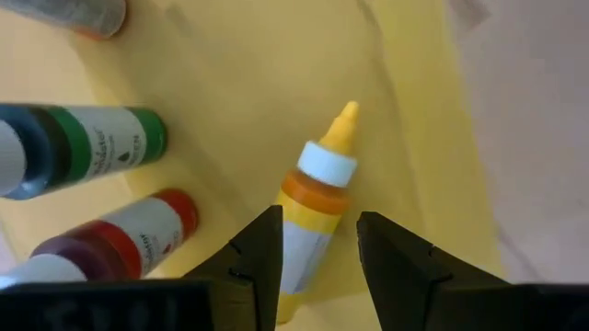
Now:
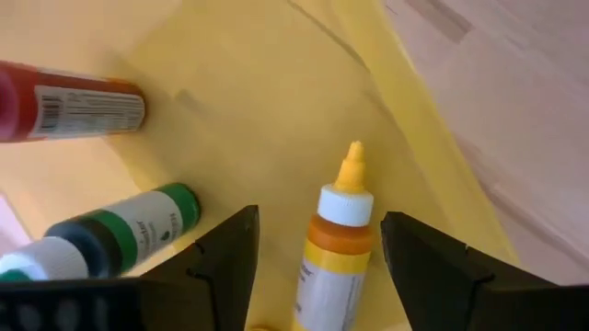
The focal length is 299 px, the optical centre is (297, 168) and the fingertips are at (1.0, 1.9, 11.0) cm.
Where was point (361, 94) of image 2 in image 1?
[367, 59]
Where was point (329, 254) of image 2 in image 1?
[301, 208]
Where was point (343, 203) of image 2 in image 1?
[326, 161]
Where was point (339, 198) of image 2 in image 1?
[323, 155]
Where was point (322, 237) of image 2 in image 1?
[298, 190]
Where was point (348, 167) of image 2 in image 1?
[340, 125]
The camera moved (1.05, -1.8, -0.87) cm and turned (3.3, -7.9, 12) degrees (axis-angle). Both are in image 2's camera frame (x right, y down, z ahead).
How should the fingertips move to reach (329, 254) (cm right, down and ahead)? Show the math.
Match in image 1: (301, 208)
Lens distortion: small
With the camera's turn undone = (301, 208) rotated by (-3.3, 7.9, -12) degrees = (353, 220)
Parallax in y = 220 − 254 = -34 px
Pixels from centre = 220 − 168 = 52 px
Depth = (focal length × move down − pixels from centre × move ahead) ÷ parallax = (299 × (-1.8) − 52 × (-0.87)) ÷ (-34) = (-538.2 − (-45.24)) ÷ (-34) = -492.96 ÷ (-34) = 14.5 cm
Right of the camera = (x − centre x) × depth ÷ focal length = (329 − 297) × 14.5 ÷ 299 = 1.6 cm
Down from the camera = (y − centre y) × depth ÷ focal length = (254 − 168) × 14.5 ÷ 299 = 4.2 cm
From the fingertips = (right, down, depth) − fingertips = (1.6, 4.2, 14.5) − (1.0, 1.9, 11.0) = (0.6, 2.3, 3.5) cm
Would closing now pinch that exact spot? no
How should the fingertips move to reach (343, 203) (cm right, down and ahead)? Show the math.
Match in image 1: (326, 161)
Lens distortion: small
With the camera's turn undone = (326, 161) rotated by (-3.3, 7.9, -12) degrees = (368, 168)
Parallax in y = 168 − 203 = -35 px
Pixels from centre = 168 − 168 = 0 px
Depth = (focal length × move down − pixels from centre × move ahead) ÷ parallax = (299 × (-1.8) − 0 × (-0.87)) ÷ (-35) = (-538.2 − 0) ÷ (-35) = -538.2 ÷ (-35) = 15.4 cm
Right of the camera = (x − centre x) × depth ÷ focal length = (343 − 297) × 15.4 ÷ 299 = 2.4 cm
Down from the camera = (y − centre y) × depth ÷ focal length = (203 − 168) × 15.4 ÷ 299 = 1.8 cm
From the fingertips = (right, down, depth) − fingertips = (2.4, 1.8, 15.4) − (1.0, 1.9, 11.0) = (1.4, -0.1, 4.4) cm
Would closing now pinch that exact spot? no
